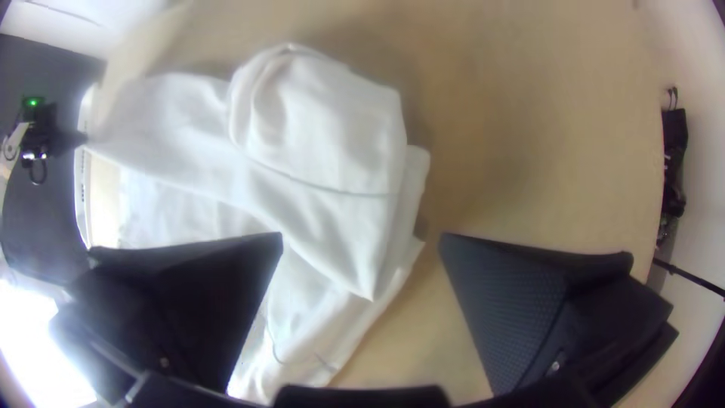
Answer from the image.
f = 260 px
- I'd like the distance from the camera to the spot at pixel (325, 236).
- 15.1 centimetres.
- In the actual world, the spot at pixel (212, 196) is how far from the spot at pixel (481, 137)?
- 28.2 centimetres.
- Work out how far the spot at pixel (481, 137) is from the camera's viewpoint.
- 20.0 centimetres.
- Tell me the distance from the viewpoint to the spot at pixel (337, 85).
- 15.2 centimetres.
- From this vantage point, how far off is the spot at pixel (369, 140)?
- 14.8 centimetres.
